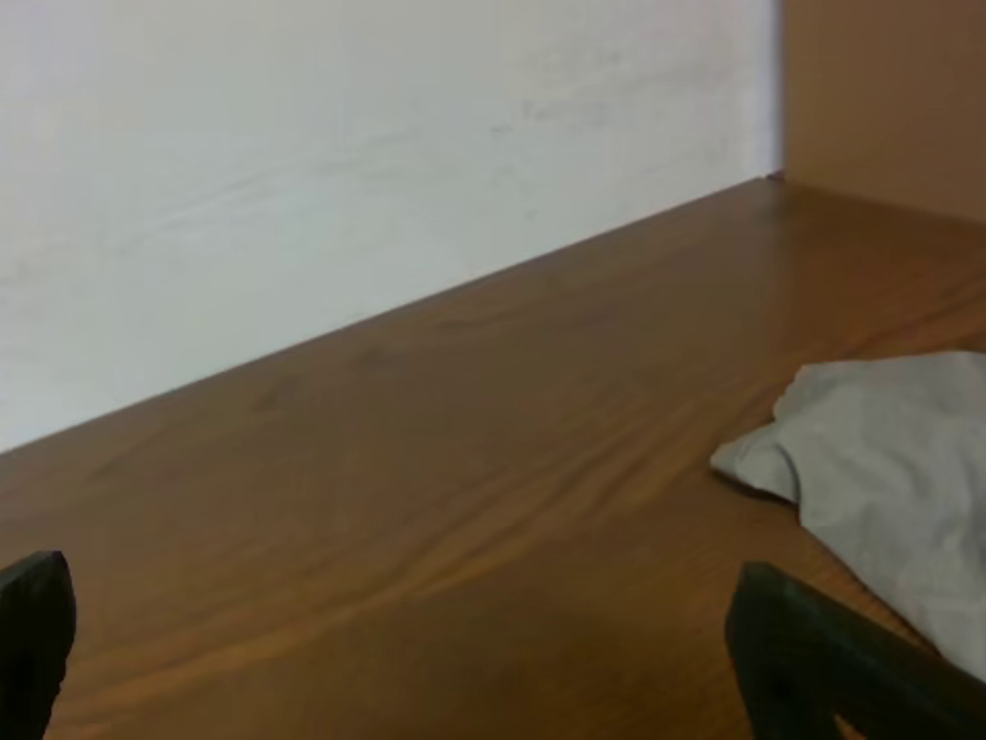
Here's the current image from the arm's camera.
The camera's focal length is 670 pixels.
> In this wrist-cam shot, is the white cloth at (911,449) on the left or the right side of the fingers? Reply in plain English.
It's right for the white cloth.
> would 10 cm of forward travel leave the gripper short of the white cloth
Reply YES or NO.
YES
